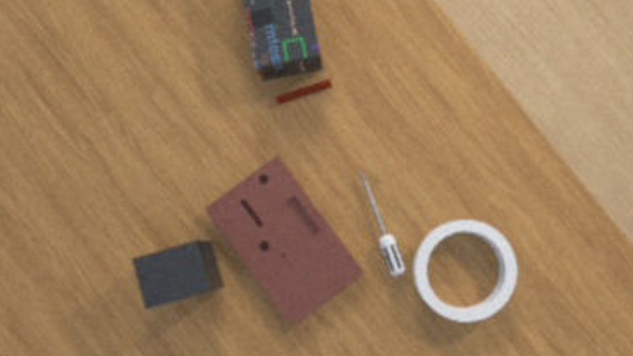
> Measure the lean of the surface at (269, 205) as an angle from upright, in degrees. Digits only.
90
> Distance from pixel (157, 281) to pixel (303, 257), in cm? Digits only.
14
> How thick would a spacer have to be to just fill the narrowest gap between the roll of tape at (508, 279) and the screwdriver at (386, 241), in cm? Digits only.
1
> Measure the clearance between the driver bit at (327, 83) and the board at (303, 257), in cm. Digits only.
5
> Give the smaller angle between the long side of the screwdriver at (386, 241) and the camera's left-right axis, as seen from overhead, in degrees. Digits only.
70
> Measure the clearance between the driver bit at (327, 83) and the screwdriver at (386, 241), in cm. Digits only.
9
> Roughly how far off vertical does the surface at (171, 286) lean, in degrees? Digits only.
90
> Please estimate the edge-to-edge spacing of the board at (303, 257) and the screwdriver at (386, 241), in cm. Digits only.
2
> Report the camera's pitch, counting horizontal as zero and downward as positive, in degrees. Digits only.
81
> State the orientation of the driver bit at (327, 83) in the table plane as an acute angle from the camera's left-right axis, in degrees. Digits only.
18
